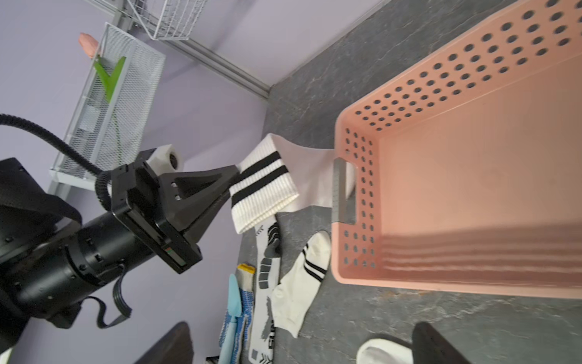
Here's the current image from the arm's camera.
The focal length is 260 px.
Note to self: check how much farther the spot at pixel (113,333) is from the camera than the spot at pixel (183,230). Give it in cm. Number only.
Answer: 32.0
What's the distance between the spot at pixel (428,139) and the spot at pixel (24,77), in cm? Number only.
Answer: 74.6
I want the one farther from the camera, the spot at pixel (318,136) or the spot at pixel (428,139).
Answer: spot at pixel (318,136)
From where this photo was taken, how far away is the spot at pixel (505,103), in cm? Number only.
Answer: 26.7
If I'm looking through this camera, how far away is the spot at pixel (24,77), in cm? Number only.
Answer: 53.4
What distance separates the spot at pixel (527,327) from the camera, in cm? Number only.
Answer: 21.0
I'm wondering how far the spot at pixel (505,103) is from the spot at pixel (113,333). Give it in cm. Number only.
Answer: 75.9
